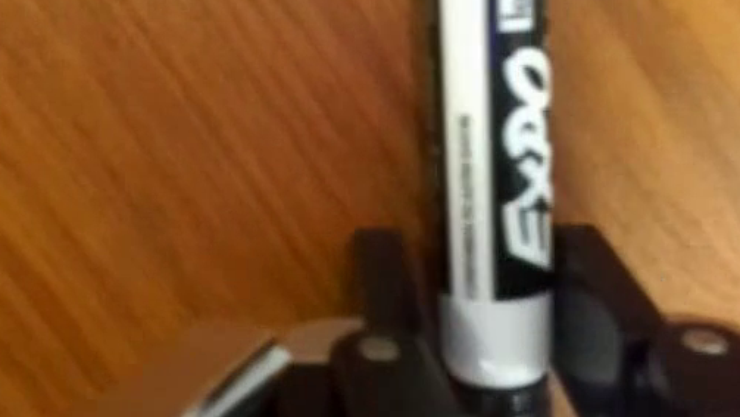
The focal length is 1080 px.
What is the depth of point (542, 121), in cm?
15.8
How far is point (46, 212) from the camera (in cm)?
17.3
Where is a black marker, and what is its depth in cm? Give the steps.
Pixel: (497, 74)
Opposite edges: (437, 128), (549, 127)
Size in the image = √((549 − 437)² + (128 − 127)²) = 112 px
Physical size ≈ 1.6 cm
Depth = focal length × physical size / size in the image = 1080 × 1.6 / 112 = 15.4 cm
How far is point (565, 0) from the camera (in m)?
0.169
